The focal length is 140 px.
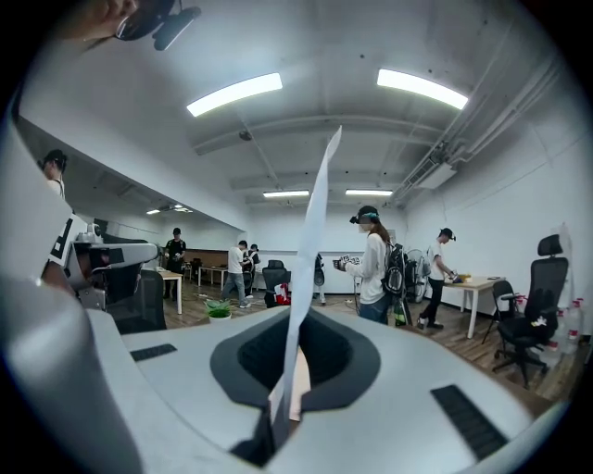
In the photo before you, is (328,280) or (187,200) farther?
(328,280)

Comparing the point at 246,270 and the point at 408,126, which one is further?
the point at 246,270

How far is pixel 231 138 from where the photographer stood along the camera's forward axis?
2.378 meters

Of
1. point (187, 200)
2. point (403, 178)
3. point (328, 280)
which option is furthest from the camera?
point (328, 280)

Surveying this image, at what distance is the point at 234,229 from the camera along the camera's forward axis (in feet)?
15.692

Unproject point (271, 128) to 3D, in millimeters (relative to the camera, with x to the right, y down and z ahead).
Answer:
(-540, -2060, 2207)

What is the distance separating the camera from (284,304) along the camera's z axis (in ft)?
6.847

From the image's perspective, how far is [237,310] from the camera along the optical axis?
269.3 cm

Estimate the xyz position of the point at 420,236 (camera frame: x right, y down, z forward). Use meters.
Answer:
(3.578, -0.042, 3.419)

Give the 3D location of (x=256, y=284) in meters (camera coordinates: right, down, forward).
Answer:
(-1.583, 1.702, 4.829)

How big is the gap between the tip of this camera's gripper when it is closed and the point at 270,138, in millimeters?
2987

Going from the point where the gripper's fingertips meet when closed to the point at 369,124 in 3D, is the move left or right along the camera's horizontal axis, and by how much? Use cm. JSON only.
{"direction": "right", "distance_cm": 125.9}

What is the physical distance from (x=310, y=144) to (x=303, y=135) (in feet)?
1.428

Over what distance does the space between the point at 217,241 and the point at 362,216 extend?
5535 millimetres

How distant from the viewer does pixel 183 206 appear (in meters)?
2.548

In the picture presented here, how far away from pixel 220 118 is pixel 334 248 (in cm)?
447.1

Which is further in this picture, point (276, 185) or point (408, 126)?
point (276, 185)

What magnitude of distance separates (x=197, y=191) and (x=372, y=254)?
3580mm

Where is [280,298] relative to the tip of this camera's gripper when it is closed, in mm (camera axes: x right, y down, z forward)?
(-301, 904, 1989)

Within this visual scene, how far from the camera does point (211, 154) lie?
275.5 cm

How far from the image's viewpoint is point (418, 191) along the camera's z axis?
333.7 cm

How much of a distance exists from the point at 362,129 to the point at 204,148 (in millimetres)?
3300

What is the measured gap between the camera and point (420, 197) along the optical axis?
332.3 cm

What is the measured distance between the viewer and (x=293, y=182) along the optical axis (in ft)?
12.118

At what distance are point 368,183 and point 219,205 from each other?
13.341 feet

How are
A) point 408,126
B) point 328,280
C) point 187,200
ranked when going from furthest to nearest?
point 328,280
point 187,200
point 408,126

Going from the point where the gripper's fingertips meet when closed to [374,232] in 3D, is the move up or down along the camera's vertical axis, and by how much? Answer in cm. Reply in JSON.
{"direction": "up", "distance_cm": 9.7}
